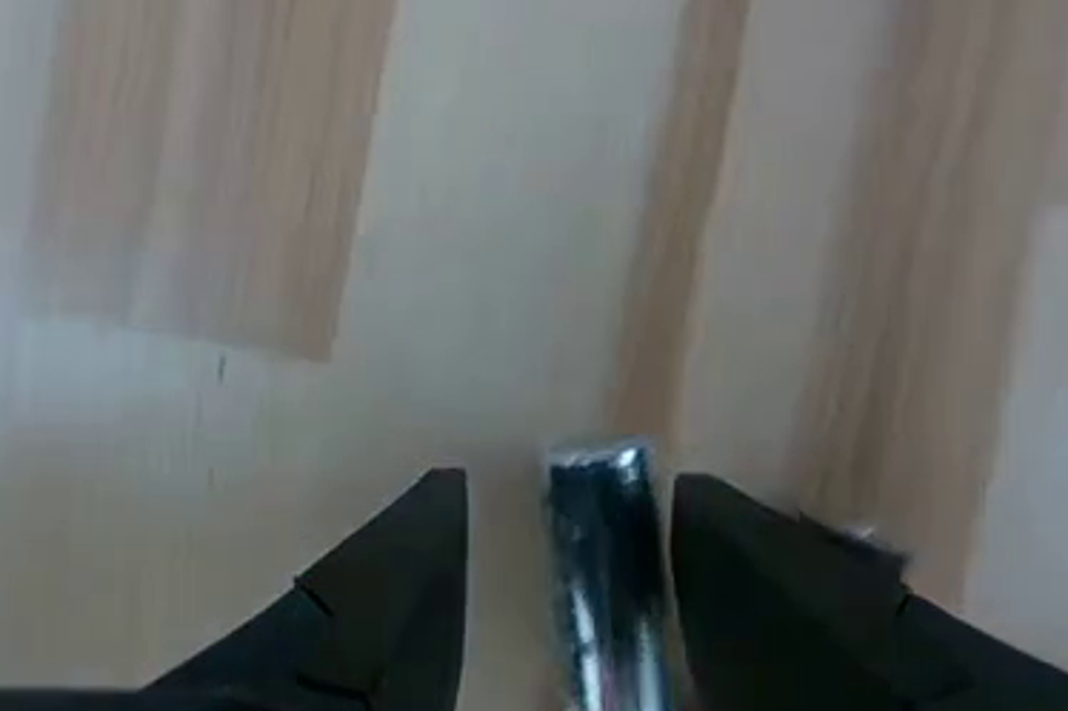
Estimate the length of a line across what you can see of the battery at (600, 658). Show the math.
Real span ≈ 1.2 cm
Edges: (561, 663), (668, 650)
Apparent span = √((668 - 561)² + (663 - 650)²) = 108 px
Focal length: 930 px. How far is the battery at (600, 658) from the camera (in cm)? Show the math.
Depth = focal length × real span / apparent span = 930 × 1.2 / 108 = 10.3 cm
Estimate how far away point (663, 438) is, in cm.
11.3
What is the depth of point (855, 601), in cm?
7.3
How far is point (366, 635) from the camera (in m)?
0.067
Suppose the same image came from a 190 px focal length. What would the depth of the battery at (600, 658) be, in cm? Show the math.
Depth = focal length × real span / apparent span = 190 × 1.2 / 108 = 2.1 cm
